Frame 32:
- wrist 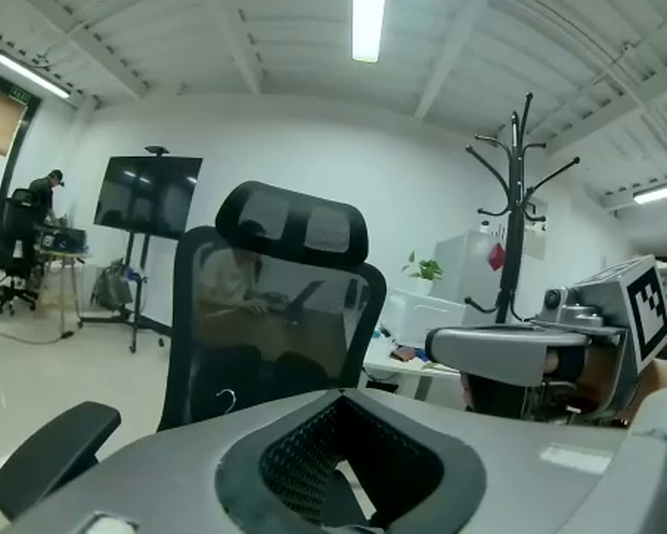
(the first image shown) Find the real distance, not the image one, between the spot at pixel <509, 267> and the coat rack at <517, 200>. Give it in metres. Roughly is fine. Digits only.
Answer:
0.2
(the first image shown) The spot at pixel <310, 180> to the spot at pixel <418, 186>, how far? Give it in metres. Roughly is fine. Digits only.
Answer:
1.0
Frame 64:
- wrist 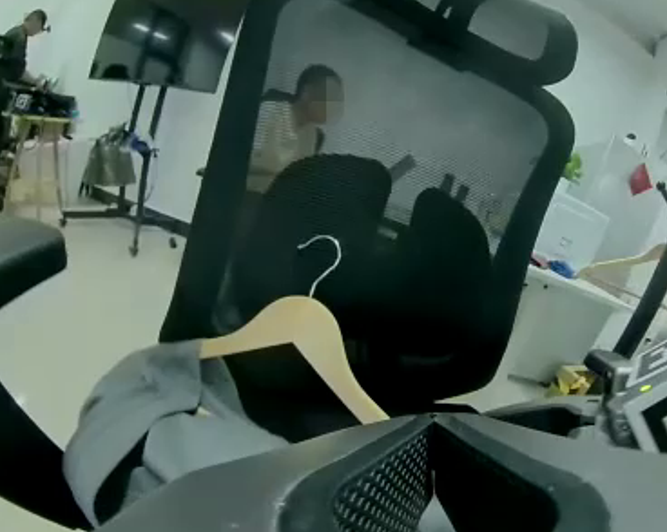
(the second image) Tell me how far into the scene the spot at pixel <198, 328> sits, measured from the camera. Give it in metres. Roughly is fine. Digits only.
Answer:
0.3
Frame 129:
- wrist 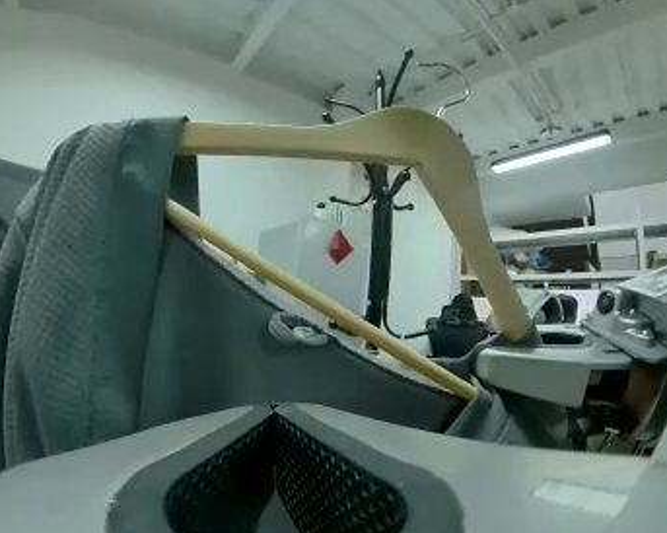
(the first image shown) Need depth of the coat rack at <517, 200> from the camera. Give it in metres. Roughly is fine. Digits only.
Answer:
0.5
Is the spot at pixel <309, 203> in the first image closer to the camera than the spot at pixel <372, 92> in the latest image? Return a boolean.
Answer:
True
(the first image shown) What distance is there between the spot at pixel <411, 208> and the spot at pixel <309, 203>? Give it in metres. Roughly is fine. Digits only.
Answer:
1.6
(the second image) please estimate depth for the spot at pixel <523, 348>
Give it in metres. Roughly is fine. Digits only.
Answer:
0.7
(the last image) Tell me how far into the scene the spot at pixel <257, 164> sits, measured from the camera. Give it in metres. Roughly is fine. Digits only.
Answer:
1.9
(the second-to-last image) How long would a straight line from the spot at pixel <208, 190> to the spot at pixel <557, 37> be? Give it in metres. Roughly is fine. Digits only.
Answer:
0.5
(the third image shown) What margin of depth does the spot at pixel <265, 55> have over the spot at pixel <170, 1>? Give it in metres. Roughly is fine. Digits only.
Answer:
0.6
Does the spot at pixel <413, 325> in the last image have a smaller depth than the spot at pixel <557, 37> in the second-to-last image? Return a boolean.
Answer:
False
